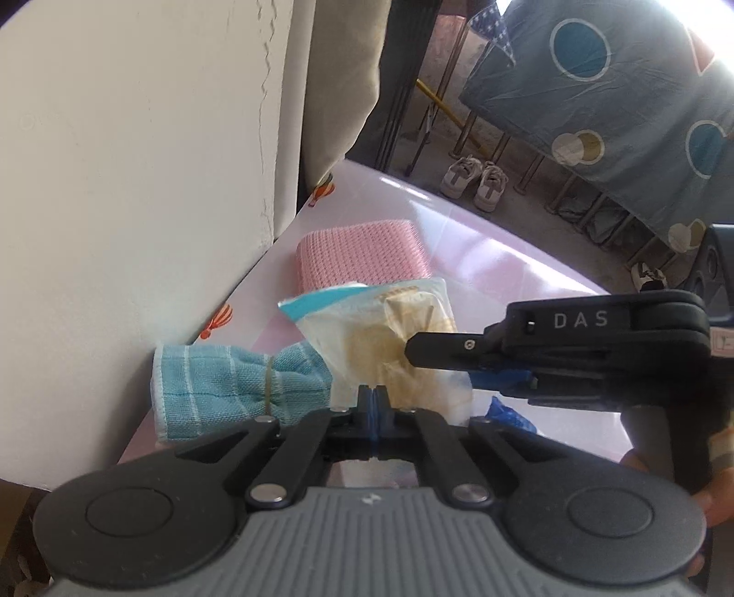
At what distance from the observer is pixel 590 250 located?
45.05 inches

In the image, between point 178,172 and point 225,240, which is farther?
point 225,240

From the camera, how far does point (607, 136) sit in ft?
2.80

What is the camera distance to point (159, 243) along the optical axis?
173mm

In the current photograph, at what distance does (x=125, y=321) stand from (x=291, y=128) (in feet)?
0.61

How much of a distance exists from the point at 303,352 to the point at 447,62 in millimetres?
1286

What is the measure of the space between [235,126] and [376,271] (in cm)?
15.4

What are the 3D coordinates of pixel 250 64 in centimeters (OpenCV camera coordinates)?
(-7.1, -14.3, 15.2)

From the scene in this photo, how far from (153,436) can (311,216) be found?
246mm

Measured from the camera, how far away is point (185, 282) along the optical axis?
0.22 m

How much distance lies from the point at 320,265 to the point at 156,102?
18.0cm

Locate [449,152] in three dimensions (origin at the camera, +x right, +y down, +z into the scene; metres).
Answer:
(0.304, -0.617, 1.219)

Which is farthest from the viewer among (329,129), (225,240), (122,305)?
(329,129)

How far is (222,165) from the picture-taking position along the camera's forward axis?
0.19 m

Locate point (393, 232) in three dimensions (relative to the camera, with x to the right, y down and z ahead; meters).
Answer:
(0.019, -0.066, 0.289)

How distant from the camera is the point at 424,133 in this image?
1.20 metres

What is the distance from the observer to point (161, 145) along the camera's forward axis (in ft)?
0.44

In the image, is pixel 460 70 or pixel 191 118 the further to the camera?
pixel 460 70

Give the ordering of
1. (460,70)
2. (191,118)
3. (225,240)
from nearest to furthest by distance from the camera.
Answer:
(191,118)
(225,240)
(460,70)

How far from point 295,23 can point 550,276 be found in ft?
1.14

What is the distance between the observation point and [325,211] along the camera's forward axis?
1.103 feet

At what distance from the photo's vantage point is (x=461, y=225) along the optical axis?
1.175ft

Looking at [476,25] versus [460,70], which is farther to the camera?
[460,70]
